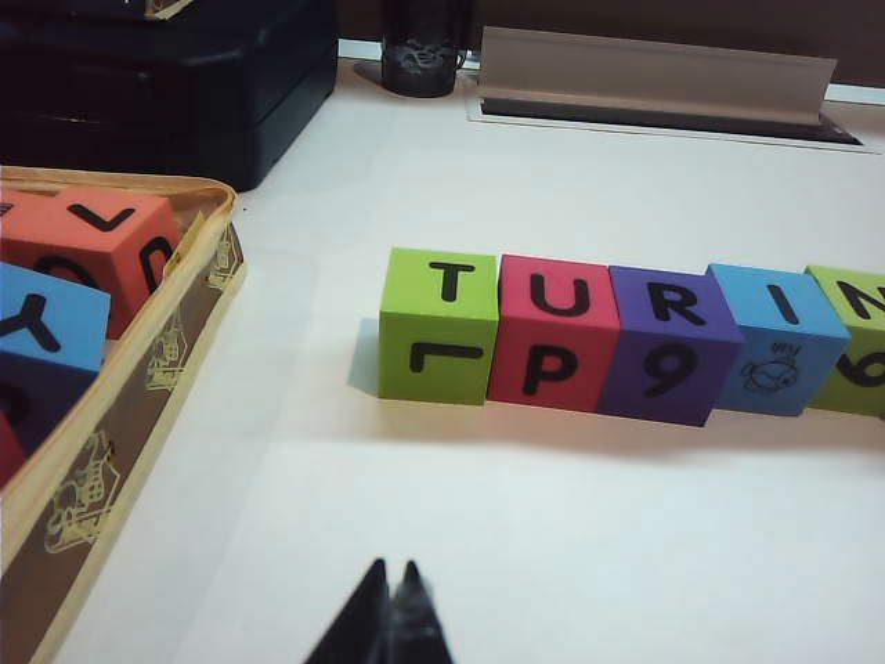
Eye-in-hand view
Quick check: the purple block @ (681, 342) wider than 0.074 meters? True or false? false
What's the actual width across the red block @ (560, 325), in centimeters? ~4.9 centimeters
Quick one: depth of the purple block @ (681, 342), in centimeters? ~25.8 centimeters
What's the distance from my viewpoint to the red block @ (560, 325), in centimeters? ~25.8 centimeters
